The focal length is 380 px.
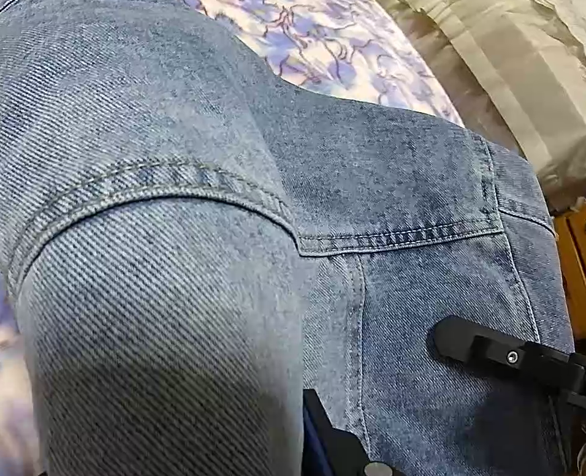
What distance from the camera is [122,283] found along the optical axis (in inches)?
2.25

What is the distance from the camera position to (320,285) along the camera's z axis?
0.186 m

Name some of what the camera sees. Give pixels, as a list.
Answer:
- folded blue denim jeans (159,182)

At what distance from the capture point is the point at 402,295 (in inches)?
8.07

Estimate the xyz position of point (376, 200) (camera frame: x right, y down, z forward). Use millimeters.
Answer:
(49, -23, 217)

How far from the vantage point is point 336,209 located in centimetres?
20.2

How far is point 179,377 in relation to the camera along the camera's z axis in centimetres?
5.5

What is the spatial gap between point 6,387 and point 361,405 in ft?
0.634

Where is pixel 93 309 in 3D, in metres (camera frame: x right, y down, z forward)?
(-0.033, 0.011, 0.055)

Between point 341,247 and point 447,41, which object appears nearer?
point 341,247

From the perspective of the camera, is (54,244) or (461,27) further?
(461,27)

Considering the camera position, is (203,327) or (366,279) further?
(366,279)

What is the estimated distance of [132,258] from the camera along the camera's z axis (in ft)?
0.194

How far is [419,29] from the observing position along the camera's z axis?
921 mm

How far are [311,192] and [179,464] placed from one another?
0.527 feet

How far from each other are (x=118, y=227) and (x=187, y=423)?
0.036 metres

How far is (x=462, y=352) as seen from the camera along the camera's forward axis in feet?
0.579
